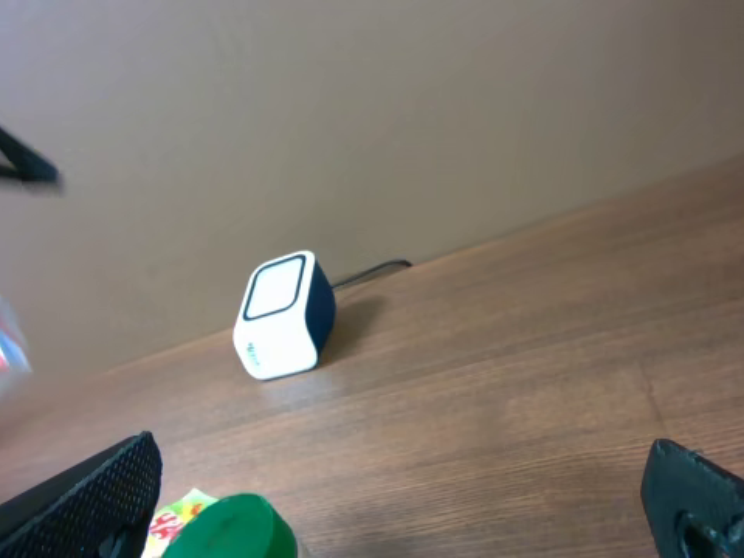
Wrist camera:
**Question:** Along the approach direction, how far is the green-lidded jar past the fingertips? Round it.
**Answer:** 10 cm

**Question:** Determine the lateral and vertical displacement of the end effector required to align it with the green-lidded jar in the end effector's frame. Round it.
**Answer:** Left 8 cm, then down 14 cm

